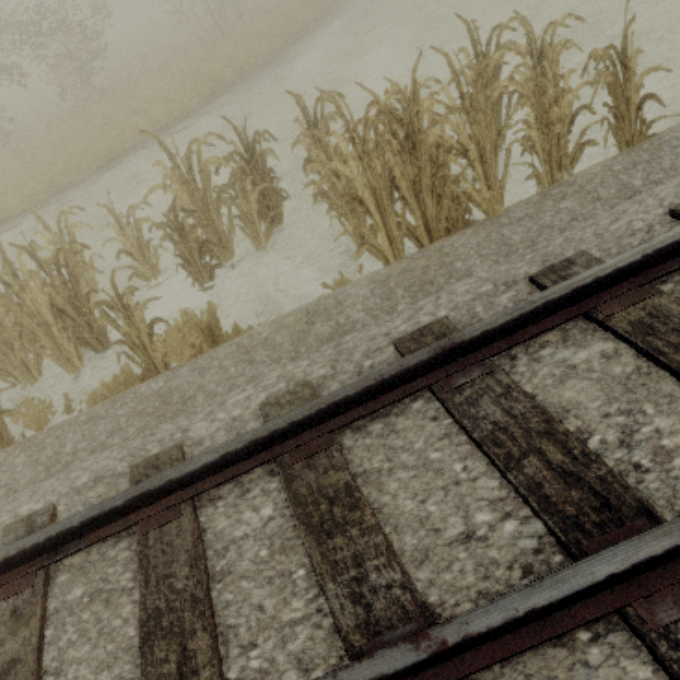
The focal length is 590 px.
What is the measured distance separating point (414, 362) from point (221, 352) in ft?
6.76

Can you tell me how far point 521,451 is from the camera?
10.1 ft

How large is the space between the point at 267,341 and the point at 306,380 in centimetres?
92

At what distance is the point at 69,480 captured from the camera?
4.07m

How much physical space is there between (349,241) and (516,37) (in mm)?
6581

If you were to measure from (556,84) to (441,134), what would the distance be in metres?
1.53

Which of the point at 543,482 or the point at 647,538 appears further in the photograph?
the point at 543,482

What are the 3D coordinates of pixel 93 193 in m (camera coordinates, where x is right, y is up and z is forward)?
(-5.95, 3.51, 13.55)

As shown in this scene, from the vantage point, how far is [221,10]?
23576mm

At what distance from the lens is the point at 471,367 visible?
365 cm

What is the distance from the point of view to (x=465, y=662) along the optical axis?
2.34 metres

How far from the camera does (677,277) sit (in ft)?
12.6

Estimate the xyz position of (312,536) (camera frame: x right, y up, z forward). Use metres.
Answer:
(-0.16, -1.01, 3.02)

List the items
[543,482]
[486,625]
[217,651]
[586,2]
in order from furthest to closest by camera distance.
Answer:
[586,2], [543,482], [217,651], [486,625]

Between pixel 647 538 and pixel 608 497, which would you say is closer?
pixel 647 538

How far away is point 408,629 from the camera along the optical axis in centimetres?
251

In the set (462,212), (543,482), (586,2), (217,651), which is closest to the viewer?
(217,651)

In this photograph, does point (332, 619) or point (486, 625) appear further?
point (332, 619)

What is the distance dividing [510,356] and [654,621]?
169 centimetres

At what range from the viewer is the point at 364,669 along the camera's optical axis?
2.26 meters

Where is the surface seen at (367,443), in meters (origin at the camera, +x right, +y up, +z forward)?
(0.14, -0.61, 3.50)

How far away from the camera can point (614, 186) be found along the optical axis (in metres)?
5.15
